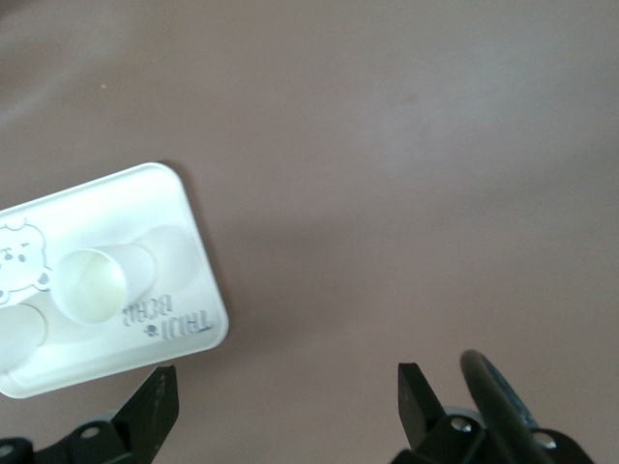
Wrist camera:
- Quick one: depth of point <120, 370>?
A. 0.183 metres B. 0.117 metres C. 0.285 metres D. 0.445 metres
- D. 0.445 metres
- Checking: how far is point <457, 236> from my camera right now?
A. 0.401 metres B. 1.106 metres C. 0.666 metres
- A. 0.401 metres
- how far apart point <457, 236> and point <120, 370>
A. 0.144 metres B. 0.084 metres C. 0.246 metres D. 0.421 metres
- D. 0.421 metres
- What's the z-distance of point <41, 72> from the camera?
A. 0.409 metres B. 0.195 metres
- A. 0.409 metres
